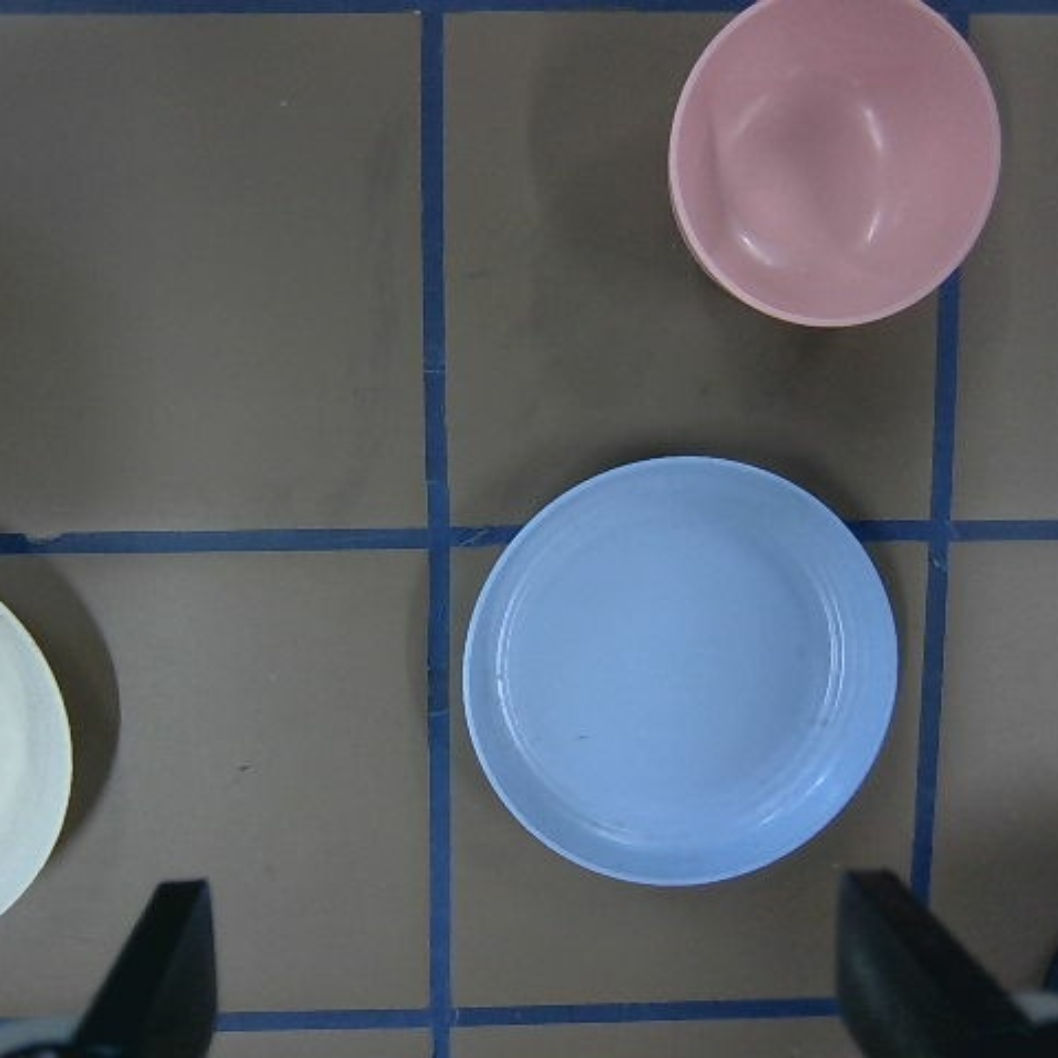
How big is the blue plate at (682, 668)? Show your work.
Real size: about 20.3 cm
Edge pixels: (463, 672), (898, 672)
Size in pixels = 898 - 463 = 435 px
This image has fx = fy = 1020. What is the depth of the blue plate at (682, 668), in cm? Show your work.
Depth = focal length * real size / size in pixels = 1020 * 20.3 / 435 = 47.6 cm
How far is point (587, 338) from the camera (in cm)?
47.7
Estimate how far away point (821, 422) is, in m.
0.485
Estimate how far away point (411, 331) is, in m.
0.473
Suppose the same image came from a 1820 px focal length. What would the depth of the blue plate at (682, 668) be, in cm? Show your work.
Depth = focal length * real size / size in pixels = 1820 * 20.3 / 435 = 84.9 cm
